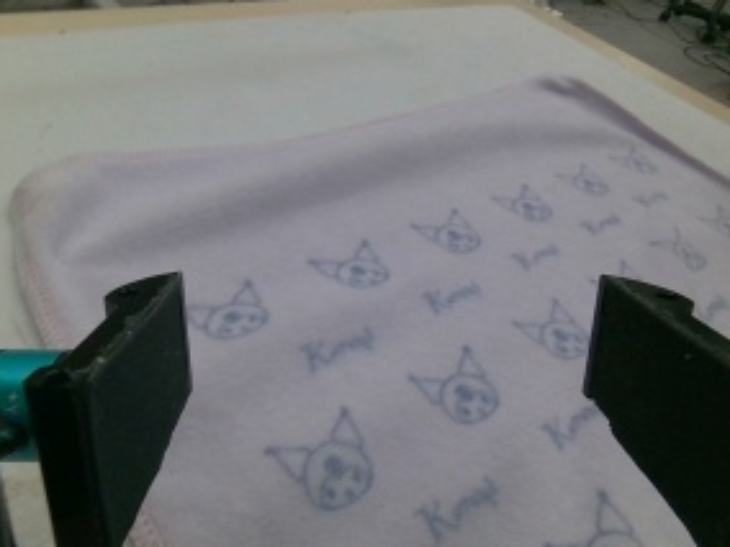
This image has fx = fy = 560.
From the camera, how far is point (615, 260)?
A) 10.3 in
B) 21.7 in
A
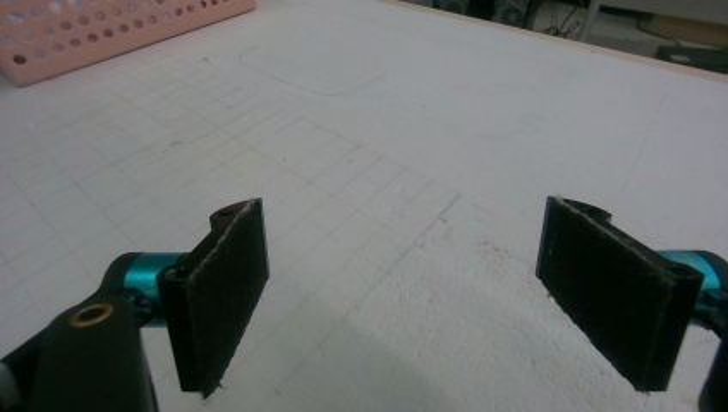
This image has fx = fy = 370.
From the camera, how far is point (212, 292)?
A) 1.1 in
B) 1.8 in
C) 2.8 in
C
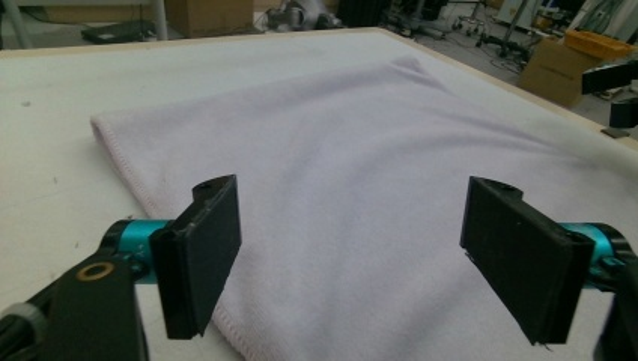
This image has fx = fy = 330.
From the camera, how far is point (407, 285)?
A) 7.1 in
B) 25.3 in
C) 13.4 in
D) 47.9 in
A
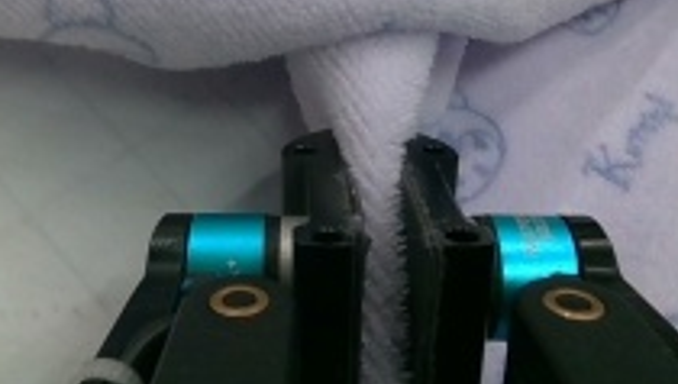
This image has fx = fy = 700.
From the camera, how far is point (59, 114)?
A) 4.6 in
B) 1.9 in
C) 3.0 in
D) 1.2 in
A
